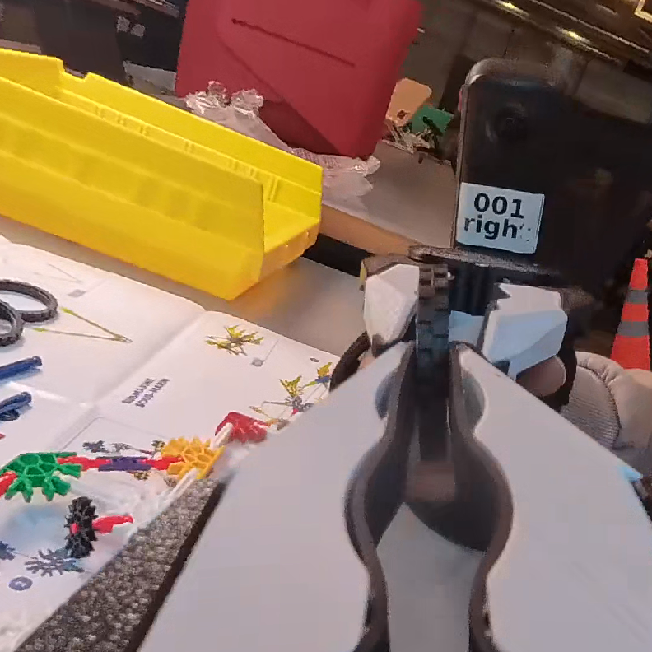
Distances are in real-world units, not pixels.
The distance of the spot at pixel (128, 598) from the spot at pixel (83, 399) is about 31 cm.
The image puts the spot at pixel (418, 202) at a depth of 113 cm.
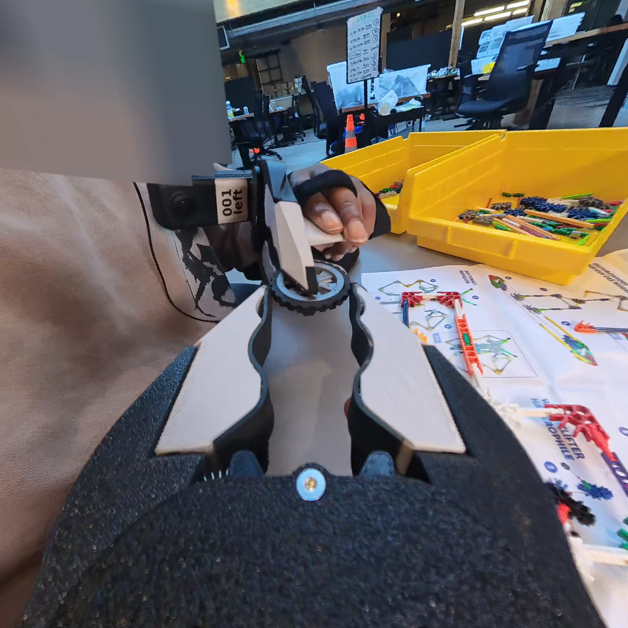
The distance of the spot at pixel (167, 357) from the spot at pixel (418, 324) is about 24 cm.
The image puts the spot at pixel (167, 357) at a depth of 22 cm.
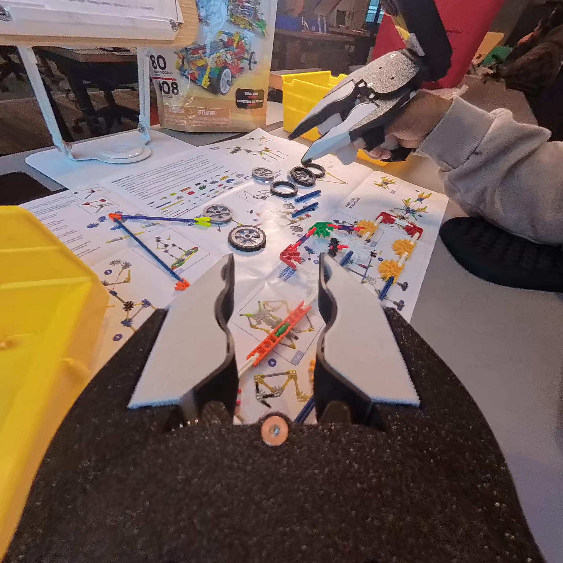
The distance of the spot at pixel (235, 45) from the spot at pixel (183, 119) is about 16 cm.
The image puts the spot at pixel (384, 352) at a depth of 8 cm.
